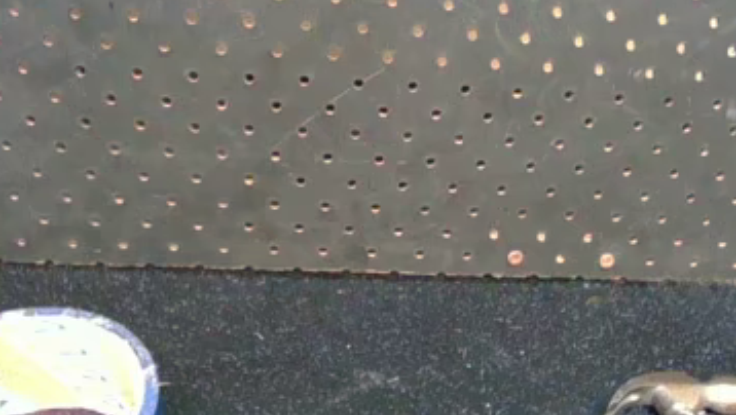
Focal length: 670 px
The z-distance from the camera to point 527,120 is 32.3 cm.
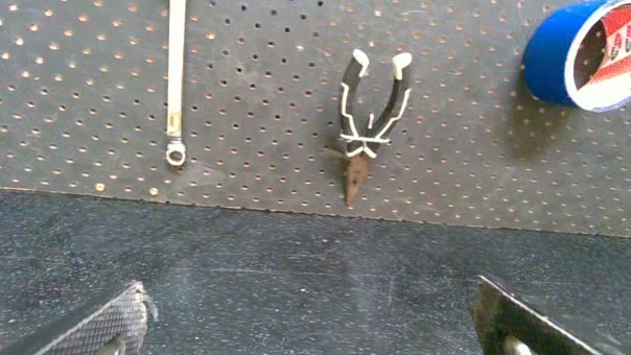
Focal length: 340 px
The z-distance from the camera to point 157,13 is 28.1 cm.
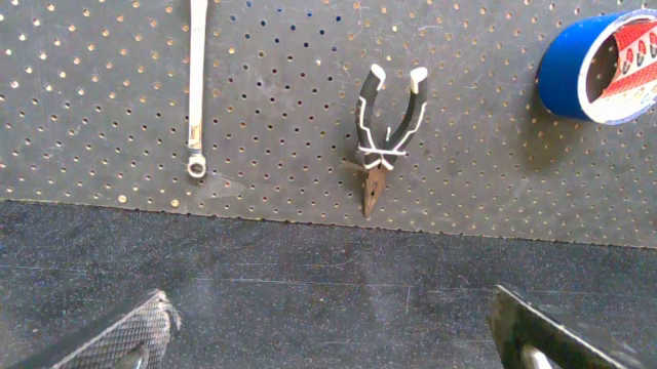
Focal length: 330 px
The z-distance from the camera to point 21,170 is 32.8 cm.
